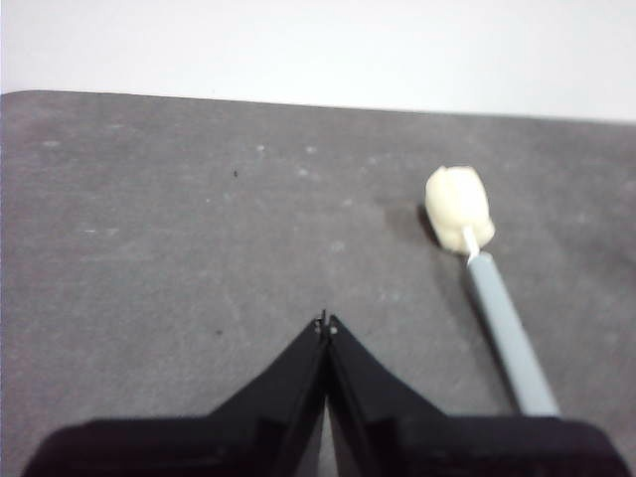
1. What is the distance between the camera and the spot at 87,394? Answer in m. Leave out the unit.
0.245
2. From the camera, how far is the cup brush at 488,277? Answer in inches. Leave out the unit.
13.2
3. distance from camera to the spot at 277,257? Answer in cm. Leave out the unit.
37.0
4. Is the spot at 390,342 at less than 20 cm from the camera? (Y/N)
N
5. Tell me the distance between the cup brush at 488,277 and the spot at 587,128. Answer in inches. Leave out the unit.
23.7
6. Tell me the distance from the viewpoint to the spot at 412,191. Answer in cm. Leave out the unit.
50.7
